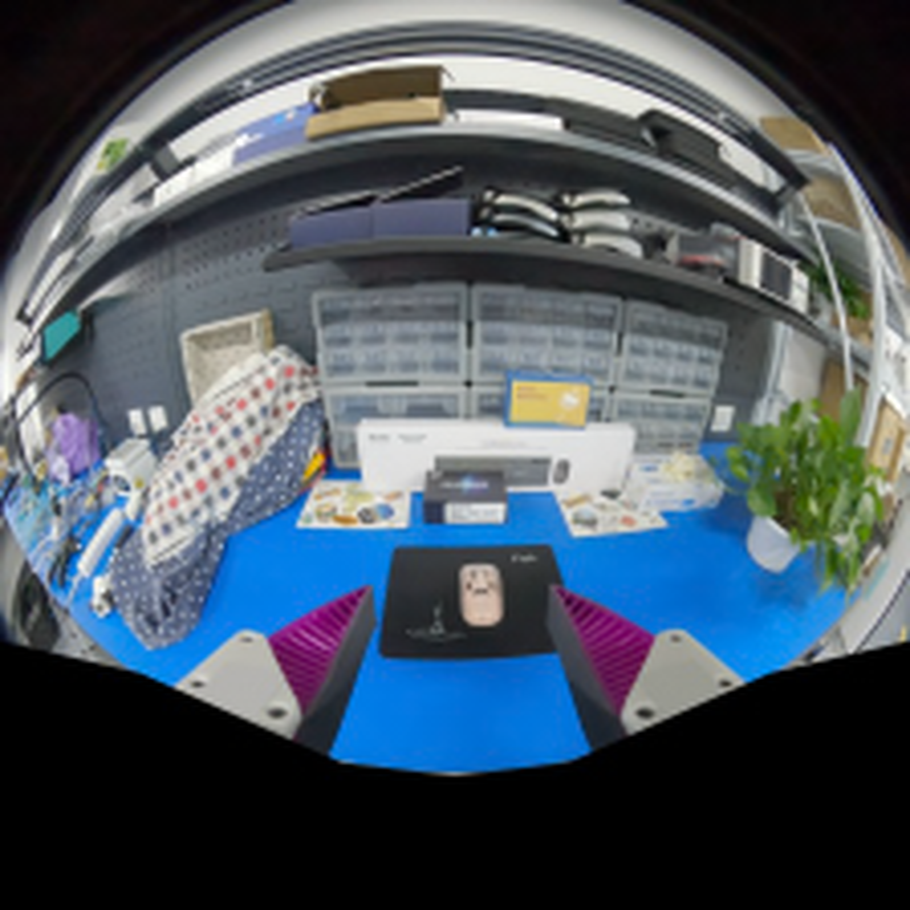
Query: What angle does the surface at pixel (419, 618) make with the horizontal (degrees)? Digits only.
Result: 0
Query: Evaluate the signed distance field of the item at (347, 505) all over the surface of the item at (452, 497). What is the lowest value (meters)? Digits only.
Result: 0.03
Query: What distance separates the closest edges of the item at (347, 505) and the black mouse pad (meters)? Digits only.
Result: 0.08
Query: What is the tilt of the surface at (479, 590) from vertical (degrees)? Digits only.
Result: 86
